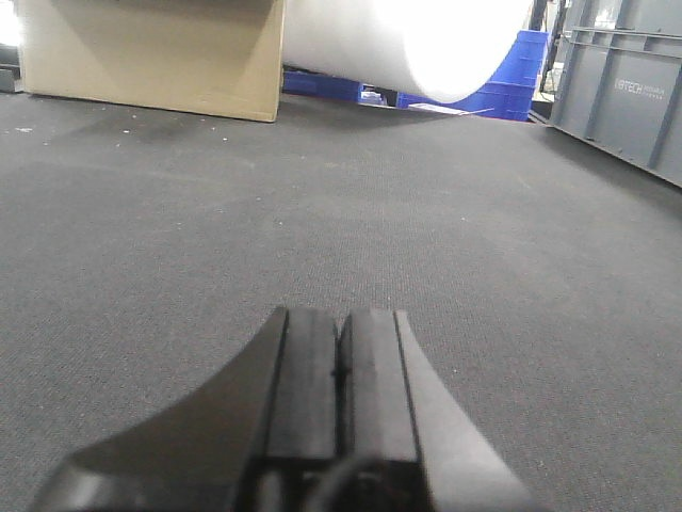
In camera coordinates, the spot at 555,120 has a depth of 1217 millimeters.
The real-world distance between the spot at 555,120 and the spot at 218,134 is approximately 792 millimeters.
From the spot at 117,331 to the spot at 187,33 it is 728 millimeters.
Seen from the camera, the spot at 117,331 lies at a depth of 341 millimeters.
